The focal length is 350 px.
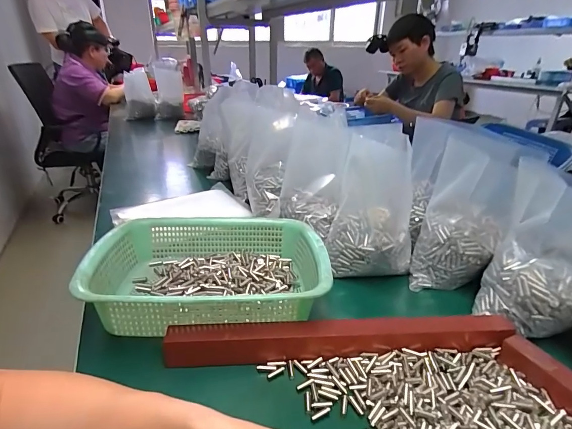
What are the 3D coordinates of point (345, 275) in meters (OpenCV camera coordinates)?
(0.094, 0.097, 0.545)

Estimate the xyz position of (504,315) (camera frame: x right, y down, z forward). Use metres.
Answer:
(0.274, 0.126, 0.434)

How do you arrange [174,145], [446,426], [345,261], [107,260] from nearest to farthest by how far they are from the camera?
[446,426] → [107,260] → [345,261] → [174,145]

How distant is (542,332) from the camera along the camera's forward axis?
42.1 cm

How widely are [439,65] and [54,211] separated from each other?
2.363 metres

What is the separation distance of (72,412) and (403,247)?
436 mm

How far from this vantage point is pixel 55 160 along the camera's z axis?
2.038 m

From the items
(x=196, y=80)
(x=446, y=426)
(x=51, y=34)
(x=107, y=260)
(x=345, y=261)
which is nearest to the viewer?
(x=446, y=426)

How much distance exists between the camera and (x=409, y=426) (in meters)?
0.315

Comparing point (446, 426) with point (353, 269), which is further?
point (353, 269)

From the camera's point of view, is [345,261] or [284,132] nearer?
[345,261]

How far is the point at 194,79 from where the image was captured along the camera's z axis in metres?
1.712

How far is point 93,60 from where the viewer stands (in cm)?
202.0

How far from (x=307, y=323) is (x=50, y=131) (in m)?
2.170

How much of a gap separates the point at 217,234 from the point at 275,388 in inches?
10.52

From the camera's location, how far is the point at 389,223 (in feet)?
1.796

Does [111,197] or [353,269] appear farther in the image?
[111,197]

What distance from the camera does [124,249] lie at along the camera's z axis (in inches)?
19.49

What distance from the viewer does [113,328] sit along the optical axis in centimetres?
38.4

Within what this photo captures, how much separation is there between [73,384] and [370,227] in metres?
0.408

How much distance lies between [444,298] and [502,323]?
109mm

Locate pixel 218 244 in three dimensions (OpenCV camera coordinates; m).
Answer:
(-0.111, 0.049, 0.569)

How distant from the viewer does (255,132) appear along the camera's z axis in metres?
0.772
